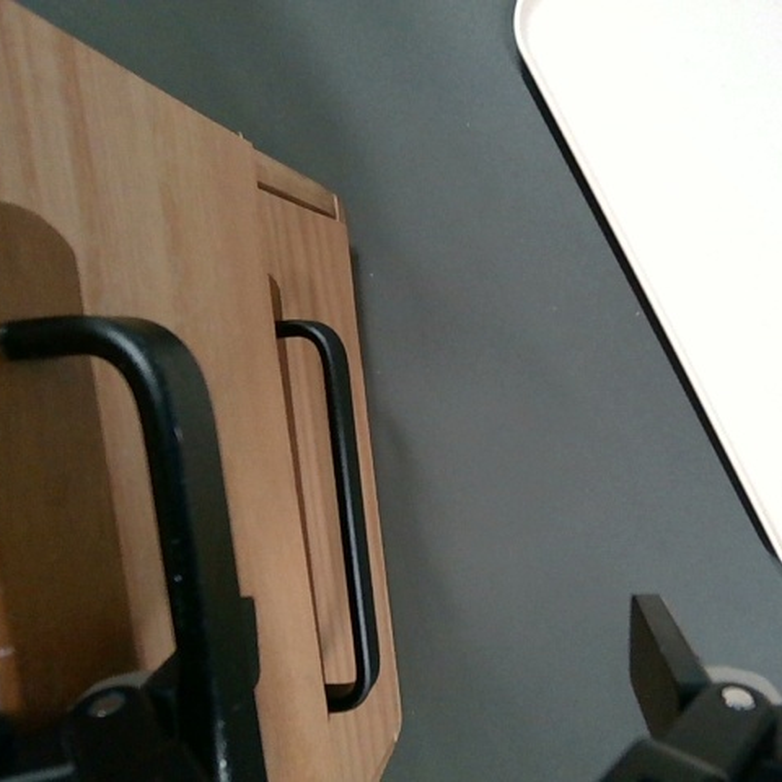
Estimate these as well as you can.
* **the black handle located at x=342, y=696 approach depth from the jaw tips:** 9.8 cm
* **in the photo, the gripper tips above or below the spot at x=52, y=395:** below
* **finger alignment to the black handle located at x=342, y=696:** left 4.8 cm / down 8.9 cm
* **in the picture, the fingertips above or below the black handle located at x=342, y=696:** above
